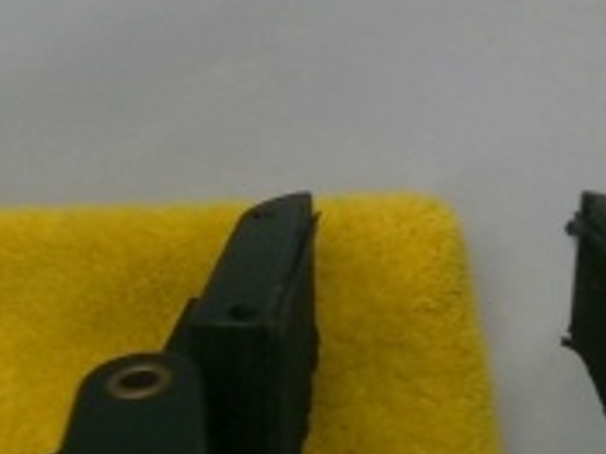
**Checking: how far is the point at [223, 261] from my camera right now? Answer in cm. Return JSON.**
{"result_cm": 8.3}

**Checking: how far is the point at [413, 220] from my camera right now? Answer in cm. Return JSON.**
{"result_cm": 13.7}

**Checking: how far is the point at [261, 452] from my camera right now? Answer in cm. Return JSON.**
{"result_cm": 7.2}

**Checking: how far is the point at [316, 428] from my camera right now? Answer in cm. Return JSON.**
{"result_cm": 12.5}

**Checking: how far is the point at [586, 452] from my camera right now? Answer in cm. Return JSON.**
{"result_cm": 12.2}

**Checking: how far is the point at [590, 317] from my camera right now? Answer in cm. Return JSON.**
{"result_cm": 9.3}

